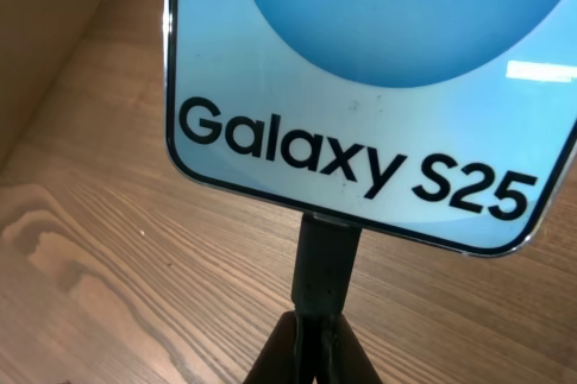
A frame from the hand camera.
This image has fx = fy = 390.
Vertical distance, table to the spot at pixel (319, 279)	27.2 centimeters
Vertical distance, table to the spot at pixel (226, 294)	0.0 centimeters
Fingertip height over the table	25.7 centimeters
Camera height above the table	35.0 centimeters
